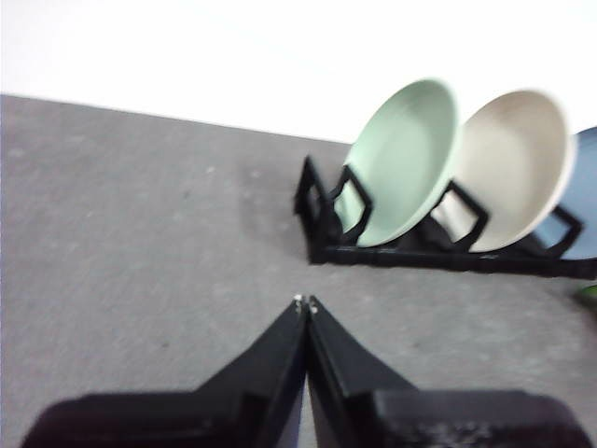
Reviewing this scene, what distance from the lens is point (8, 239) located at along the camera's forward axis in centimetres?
39.3

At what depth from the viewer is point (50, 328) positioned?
0.320 m

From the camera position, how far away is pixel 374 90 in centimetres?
80.5

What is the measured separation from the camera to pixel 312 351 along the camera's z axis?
4.14 inches

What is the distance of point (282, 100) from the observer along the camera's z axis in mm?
778

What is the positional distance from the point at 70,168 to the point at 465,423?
0.574m

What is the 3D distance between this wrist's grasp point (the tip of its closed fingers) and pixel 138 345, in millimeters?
238

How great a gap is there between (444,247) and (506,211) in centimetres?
8.1

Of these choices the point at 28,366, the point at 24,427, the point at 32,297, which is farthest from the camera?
the point at 32,297

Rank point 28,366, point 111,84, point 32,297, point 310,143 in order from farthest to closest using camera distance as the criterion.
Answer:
point 310,143
point 111,84
point 32,297
point 28,366

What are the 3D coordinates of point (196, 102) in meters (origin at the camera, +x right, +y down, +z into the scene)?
(-0.191, -0.215, 0.746)

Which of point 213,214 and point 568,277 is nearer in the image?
point 213,214

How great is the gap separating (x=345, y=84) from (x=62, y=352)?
0.646 meters

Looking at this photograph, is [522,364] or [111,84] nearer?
[522,364]

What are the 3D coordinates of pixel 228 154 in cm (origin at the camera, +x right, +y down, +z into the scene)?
(-12.1, -11.1, 66.6)

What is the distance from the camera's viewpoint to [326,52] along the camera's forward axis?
74.5 cm

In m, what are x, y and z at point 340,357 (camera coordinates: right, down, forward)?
(0.007, 0.028, 0.091)

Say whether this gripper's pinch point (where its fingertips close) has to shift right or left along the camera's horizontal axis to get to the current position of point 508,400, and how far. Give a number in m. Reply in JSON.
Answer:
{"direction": "right", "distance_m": 0.027}

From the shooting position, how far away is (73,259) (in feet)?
1.275

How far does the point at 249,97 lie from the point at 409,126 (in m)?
0.355

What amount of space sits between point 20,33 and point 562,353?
0.830 m

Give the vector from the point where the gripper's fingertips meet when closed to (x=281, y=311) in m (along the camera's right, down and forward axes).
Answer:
(-0.022, 0.053, 0.257)

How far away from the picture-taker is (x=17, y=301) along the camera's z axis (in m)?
0.334

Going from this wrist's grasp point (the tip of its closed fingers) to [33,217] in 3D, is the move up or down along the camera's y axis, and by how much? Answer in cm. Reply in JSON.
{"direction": "up", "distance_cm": 3.4}

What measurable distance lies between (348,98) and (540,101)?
38.7 centimetres

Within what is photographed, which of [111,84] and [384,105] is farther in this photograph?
[111,84]

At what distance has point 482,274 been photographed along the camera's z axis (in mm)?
522
